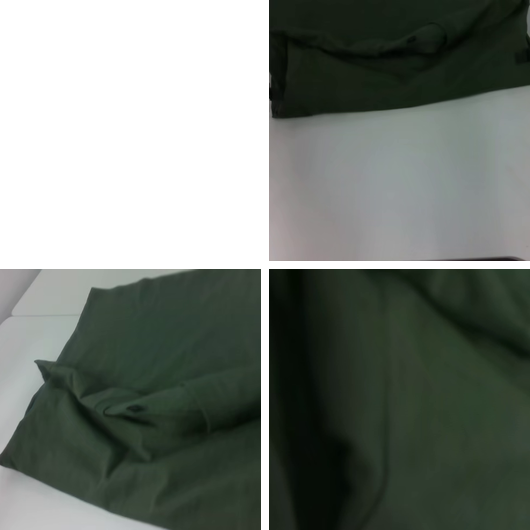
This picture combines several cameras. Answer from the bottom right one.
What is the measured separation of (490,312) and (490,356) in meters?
0.022

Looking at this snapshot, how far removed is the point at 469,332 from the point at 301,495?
0.452 ft

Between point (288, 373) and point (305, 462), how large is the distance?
3.3 cm

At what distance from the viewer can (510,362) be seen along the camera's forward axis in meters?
0.369

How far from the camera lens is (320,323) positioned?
0.275m

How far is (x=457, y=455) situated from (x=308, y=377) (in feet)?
0.271

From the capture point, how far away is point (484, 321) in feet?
1.159

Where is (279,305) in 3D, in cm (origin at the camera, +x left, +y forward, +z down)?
(4.5, 26.9, -3.5)

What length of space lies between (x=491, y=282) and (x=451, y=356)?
0.048 metres

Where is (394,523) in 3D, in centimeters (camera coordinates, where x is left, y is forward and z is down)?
(0.2, 27.2, 4.7)

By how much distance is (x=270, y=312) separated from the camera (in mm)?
265

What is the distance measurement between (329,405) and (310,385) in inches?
0.41

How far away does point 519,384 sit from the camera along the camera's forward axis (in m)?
0.367

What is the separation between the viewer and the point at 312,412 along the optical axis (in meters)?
0.263

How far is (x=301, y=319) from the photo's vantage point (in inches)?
10.75

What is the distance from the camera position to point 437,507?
0.964 ft

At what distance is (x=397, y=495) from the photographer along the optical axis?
0.910 ft

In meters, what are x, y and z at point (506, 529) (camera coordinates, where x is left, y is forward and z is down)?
(-0.049, 0.322, 0.059)
